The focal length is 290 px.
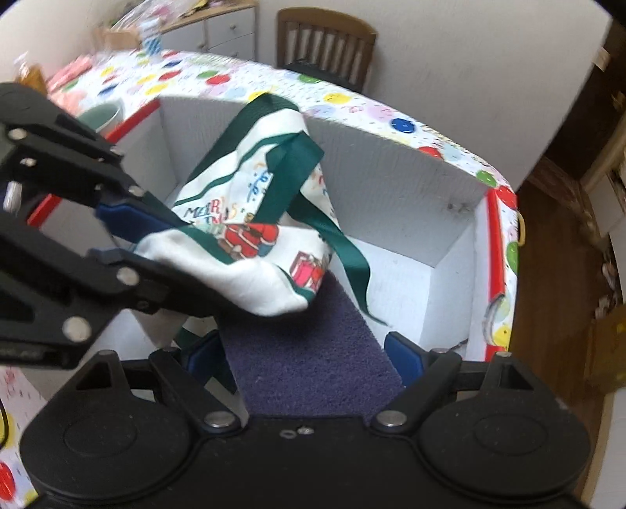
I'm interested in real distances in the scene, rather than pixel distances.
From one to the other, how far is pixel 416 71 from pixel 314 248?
3.534 feet

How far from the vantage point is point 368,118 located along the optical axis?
38.2cm

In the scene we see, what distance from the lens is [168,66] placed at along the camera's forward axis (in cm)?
46.8

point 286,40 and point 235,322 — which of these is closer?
point 235,322

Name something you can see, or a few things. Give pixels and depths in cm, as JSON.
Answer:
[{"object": "green strap", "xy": [344, 250], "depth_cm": 14.7}, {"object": "spotted tablecloth", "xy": [219, 78], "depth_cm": 42.6}]

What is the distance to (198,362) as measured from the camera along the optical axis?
0.328 ft

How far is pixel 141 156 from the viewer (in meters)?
0.20

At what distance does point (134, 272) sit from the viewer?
8.3 centimetres

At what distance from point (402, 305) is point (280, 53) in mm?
1213

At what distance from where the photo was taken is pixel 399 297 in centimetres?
24.0

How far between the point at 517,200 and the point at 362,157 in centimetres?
188.1

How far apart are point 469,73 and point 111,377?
1.16 m

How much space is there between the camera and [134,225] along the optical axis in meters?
0.10

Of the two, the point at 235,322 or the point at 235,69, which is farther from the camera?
the point at 235,69

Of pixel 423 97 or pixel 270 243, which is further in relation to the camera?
pixel 423 97

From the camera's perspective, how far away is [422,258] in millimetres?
254

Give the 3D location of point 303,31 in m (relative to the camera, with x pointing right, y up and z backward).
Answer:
(-0.014, 0.946, -0.889)

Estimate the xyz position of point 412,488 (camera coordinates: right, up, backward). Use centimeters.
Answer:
(1.8, -3.7, -3.6)
